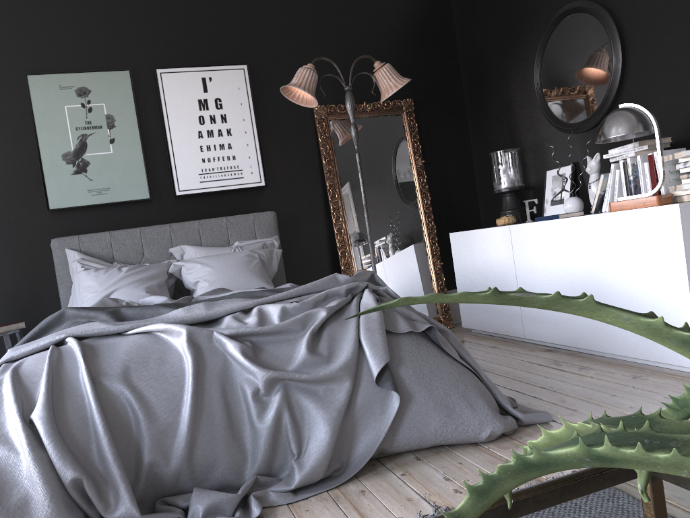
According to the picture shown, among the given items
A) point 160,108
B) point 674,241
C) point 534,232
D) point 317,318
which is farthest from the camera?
point 160,108

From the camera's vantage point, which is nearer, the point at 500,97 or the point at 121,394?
the point at 121,394

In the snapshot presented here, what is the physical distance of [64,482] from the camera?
2037mm

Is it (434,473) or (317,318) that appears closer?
(434,473)

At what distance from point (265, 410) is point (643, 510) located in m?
1.83

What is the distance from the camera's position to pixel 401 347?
2649 mm

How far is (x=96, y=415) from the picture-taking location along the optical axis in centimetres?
219

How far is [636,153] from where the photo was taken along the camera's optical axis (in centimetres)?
356

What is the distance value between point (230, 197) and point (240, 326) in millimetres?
2707

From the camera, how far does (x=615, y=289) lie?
11.4 feet

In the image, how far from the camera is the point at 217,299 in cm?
296

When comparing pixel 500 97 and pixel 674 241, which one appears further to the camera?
pixel 500 97

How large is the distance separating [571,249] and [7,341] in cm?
375

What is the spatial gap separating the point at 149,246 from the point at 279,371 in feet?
9.19

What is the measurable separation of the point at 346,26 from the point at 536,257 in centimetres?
289

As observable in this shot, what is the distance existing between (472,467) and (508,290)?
240cm

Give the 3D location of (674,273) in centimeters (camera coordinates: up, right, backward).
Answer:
(-1, 168, -305)

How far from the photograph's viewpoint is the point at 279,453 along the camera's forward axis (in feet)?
7.82

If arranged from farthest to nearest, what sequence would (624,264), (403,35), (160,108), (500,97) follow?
(403,35) > (500,97) > (160,108) > (624,264)

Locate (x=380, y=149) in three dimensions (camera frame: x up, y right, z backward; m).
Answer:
(1.13, 0.33, -5.55)

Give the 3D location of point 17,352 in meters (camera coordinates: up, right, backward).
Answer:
(-0.35, -1.40, -2.56)

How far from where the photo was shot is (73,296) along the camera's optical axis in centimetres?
449

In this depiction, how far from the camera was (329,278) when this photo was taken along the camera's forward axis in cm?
305
